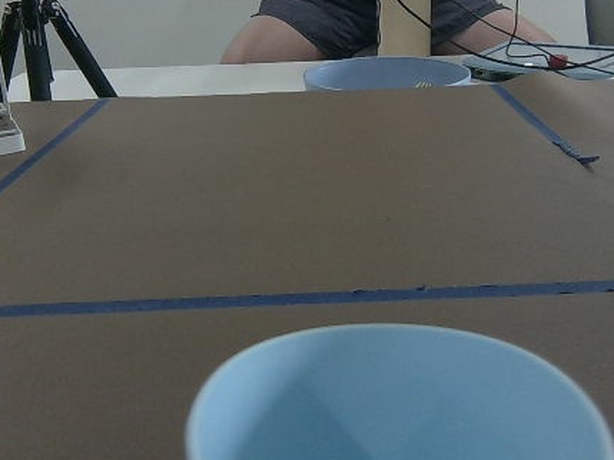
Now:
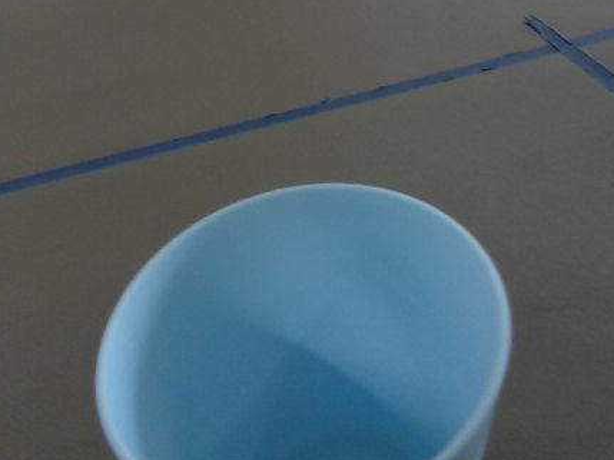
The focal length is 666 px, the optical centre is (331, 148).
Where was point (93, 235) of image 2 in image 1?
[143, 380]
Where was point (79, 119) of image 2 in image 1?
[173, 256]
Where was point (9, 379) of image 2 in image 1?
out of view
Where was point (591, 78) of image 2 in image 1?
out of view
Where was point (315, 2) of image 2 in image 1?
[436, 185]
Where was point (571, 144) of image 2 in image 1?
out of view
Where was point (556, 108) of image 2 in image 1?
out of view
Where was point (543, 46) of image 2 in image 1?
out of view
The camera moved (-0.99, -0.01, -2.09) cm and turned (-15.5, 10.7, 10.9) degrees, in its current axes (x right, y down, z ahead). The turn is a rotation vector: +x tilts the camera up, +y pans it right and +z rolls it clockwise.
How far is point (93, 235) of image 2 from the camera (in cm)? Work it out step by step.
Match in image 1: (143, 380)
Lens distortion: small
Without the rotation = (143, 380) rotated by (15.5, -10.7, -10.9) degrees = (49, 243)
Shift in x = 49 - 93 = -44 px
Pixels from centre = 49 - 331 = -282 px
Depth = (focal length * move right - pixels from centre * move ahead) / shift = (666 * (-0.99) - (-282) * (-2.09)) / (-44) = (-659.34 - 589.38) / (-44) = -1248.72 / (-44) = 28.4 cm
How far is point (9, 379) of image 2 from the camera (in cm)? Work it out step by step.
Match in image 1: out of view, so can't triangulate
Depth ≈ 22.6 cm
